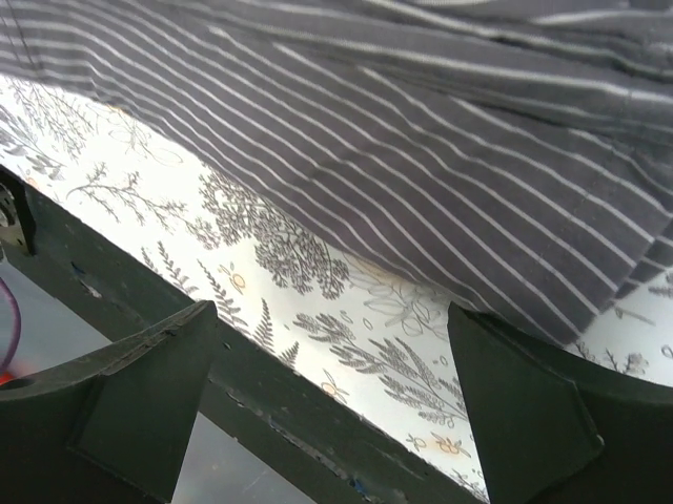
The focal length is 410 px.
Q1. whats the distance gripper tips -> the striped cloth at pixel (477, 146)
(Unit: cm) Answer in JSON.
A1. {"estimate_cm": 7.3}

